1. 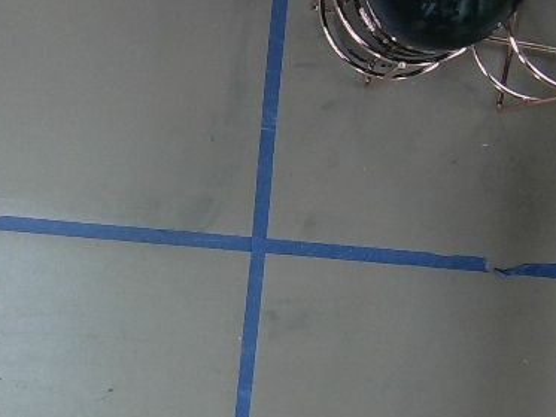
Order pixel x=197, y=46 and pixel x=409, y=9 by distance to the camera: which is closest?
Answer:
Pixel x=409, y=9.
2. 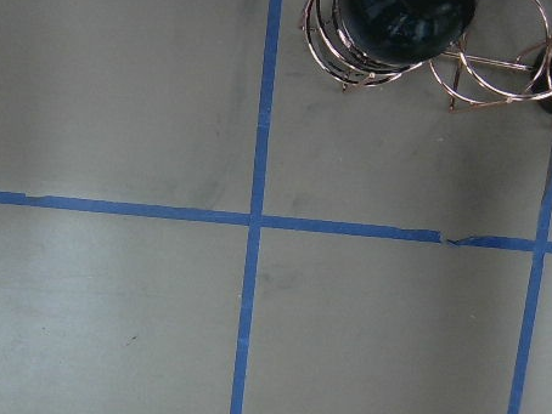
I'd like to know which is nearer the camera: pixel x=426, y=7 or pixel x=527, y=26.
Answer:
Pixel x=426, y=7.
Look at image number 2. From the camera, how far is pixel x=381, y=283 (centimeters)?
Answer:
47.3 centimeters.
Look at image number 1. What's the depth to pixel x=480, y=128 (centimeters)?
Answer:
46.2 centimeters.
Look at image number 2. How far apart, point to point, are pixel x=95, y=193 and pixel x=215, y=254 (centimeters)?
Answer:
11.1 centimeters.
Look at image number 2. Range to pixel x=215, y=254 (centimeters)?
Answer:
46.5 centimeters.
